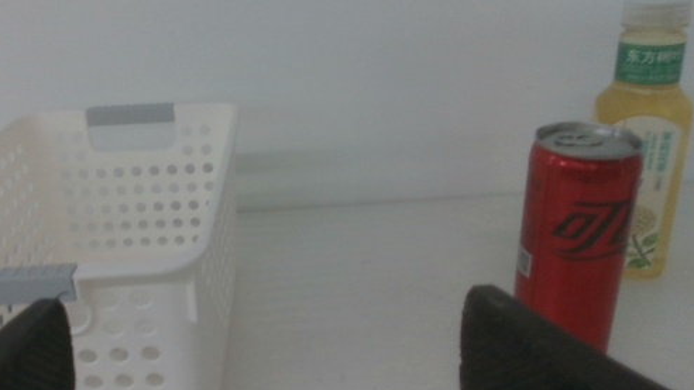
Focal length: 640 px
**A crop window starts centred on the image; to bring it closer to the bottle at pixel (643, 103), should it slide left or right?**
right

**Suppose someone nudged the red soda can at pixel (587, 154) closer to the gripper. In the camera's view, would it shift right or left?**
left

